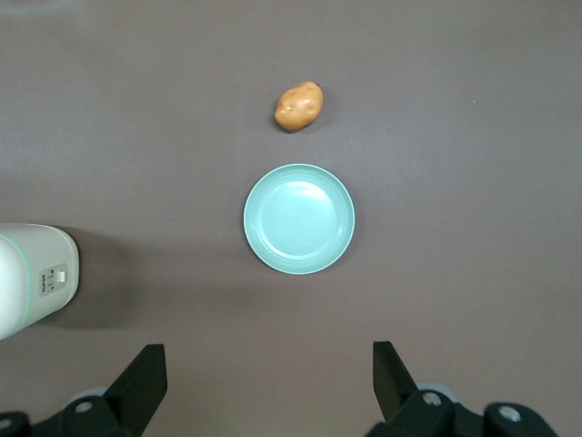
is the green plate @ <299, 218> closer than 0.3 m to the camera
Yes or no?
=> No.
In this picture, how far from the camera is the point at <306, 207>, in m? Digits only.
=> 0.640
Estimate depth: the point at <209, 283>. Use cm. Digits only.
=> 65.5
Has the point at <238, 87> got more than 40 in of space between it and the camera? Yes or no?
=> No.
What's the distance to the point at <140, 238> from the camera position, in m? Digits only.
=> 0.649
